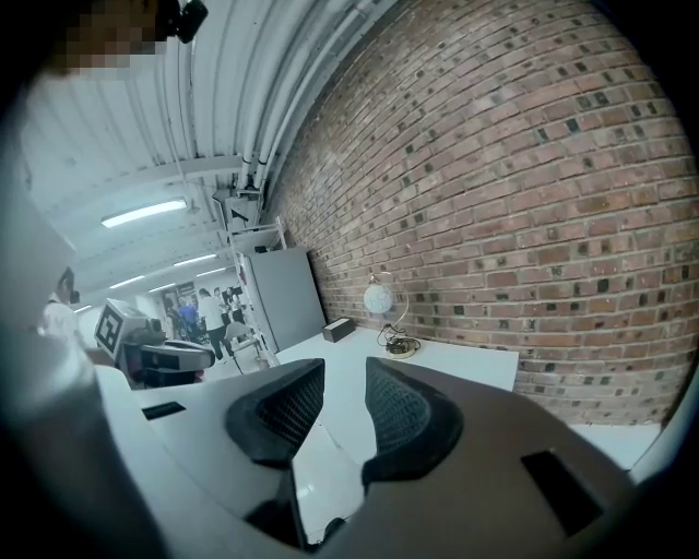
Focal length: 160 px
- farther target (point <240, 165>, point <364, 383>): Point <240, 165>.
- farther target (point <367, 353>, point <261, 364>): Point <261, 364>.
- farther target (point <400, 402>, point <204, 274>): Point <204, 274>.
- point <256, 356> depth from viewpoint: 2.72m.
